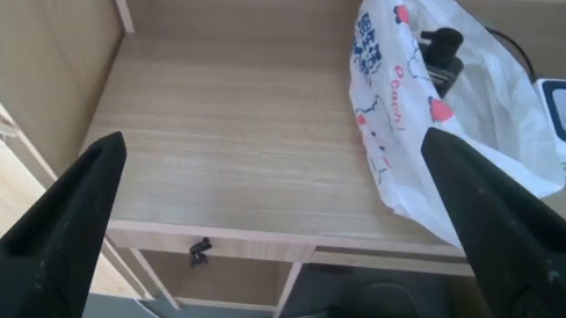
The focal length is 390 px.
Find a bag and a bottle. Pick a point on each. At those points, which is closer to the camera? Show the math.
Bag: at (490, 113), depth ~ 45.6 cm
Bottle: at (443, 65), depth ~ 40.7 cm
Compare the depths: 40.7 < 45.6
Closer to the camera: bottle
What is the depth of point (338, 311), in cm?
96.1
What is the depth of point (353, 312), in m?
0.959
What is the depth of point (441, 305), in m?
0.961
